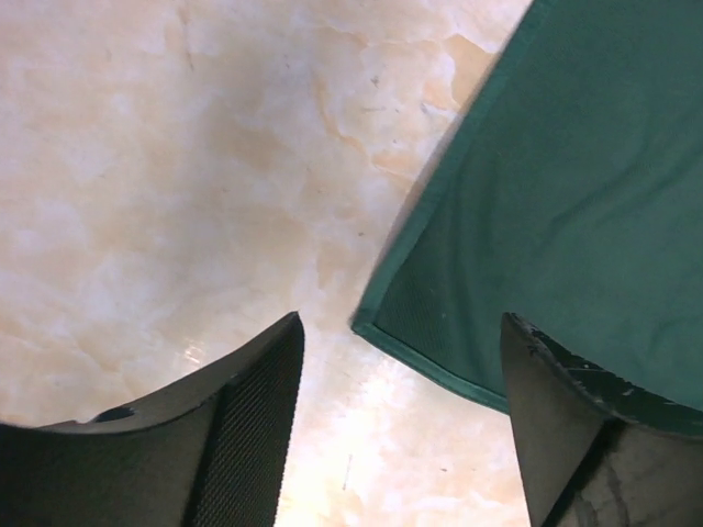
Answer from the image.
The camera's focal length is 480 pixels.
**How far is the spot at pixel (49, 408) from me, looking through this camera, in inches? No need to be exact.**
8 in

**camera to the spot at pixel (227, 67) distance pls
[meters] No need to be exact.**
0.18 m

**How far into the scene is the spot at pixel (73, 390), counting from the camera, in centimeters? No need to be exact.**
20 cm

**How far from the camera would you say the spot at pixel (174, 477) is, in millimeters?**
68 mm

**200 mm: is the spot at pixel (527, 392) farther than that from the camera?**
no

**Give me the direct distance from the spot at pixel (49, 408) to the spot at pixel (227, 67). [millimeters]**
150 mm

